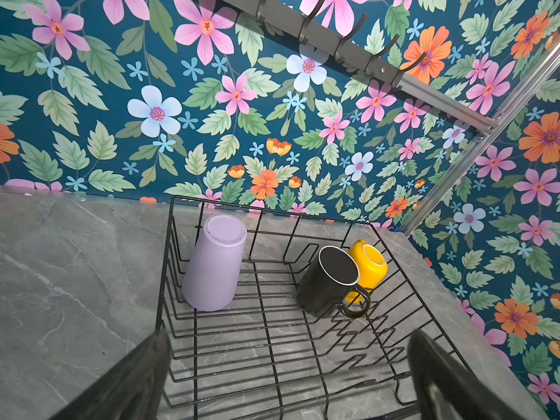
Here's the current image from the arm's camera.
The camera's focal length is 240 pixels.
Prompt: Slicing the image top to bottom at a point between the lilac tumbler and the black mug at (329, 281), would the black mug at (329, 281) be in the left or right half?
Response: Right

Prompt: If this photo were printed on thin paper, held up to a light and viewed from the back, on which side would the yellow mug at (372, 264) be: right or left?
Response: Left

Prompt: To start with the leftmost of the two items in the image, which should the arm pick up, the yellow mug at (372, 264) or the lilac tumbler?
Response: The lilac tumbler

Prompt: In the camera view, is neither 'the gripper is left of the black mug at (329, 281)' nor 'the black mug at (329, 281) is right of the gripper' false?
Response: Yes

